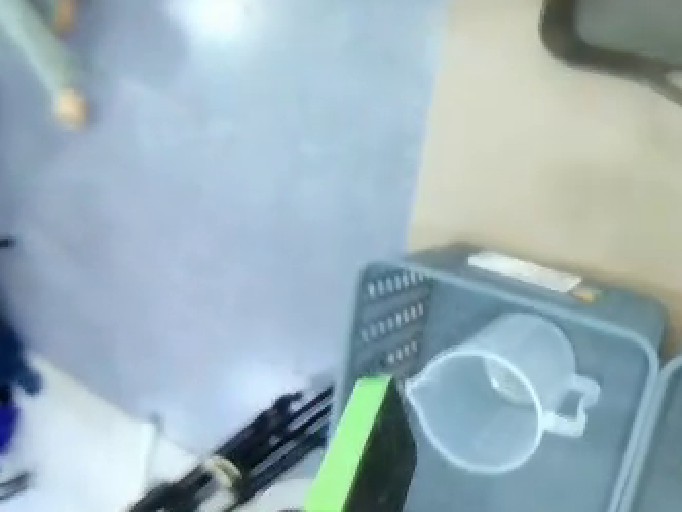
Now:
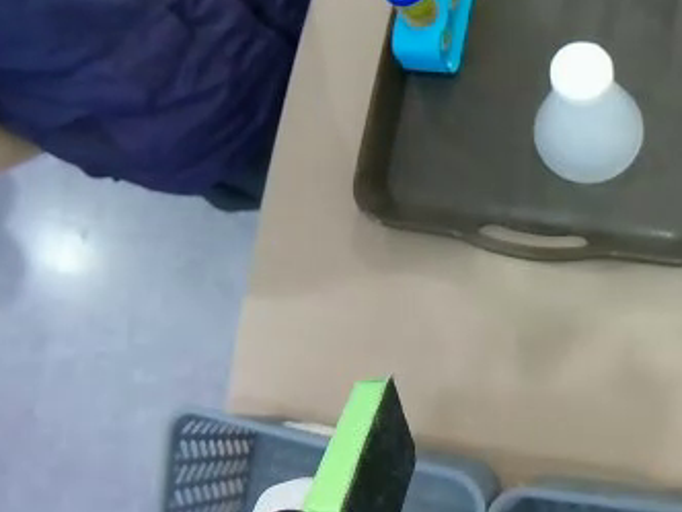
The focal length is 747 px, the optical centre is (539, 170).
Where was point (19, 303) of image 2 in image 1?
[179, 82]
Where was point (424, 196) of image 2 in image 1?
[612, 36]
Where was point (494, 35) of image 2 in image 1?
out of view
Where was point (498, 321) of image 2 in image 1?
[681, 168]
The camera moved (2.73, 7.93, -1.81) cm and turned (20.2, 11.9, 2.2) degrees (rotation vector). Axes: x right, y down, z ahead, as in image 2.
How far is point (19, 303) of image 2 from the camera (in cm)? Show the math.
In image 1: (179, 82)
Lens distortion: too large to triangulate
Depth by eye ≈ 157.0 cm
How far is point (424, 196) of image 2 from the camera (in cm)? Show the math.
In image 1: (612, 36)
Lens distortion: small
Without the rotation = (612, 36) rotated by (-20.2, -11.9, -2.2) degrees = (455, 303)
Parallax in y = 303 - 196 = 107 px
Pixels from centre = 303 - 170 = 133 px
Depth = (focal length * move down - pixels from centre * move ahead) / parallax = (747 * 7.93 - 133 * (-1.81)) / 107 = (5923.71 - (-240.73)) / 107 = 6164.44 / 107 = 57.6 cm
